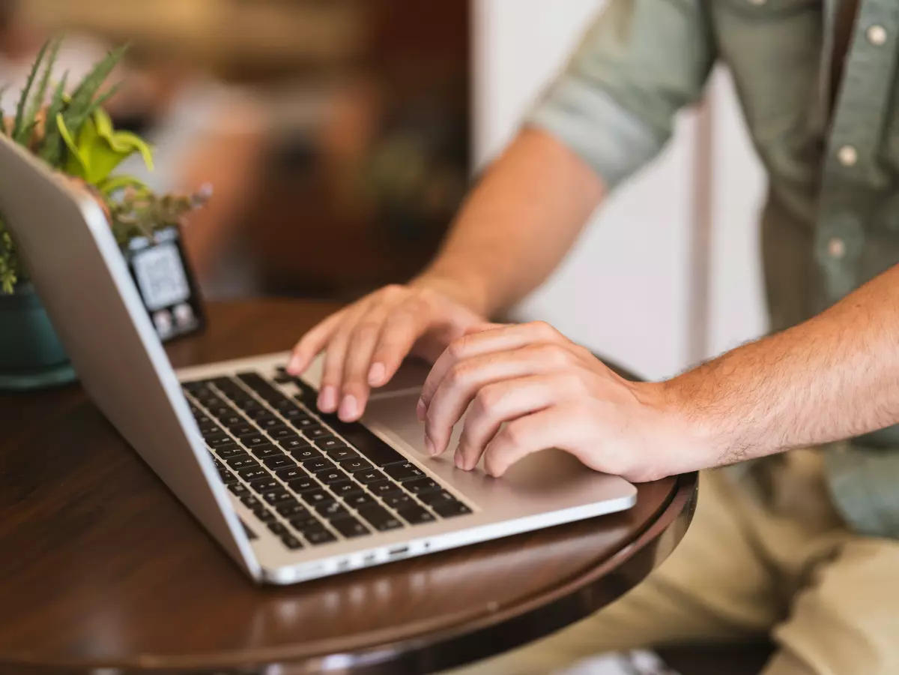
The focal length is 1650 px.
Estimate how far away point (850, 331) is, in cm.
107.5
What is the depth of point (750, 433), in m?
1.045
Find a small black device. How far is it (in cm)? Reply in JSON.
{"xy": [166, 283], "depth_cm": 133.0}
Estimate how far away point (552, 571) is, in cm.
91.9
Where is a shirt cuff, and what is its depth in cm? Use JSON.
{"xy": [596, 130], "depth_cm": 150.7}
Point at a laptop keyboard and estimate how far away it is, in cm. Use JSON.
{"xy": [309, 463], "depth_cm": 103.1}
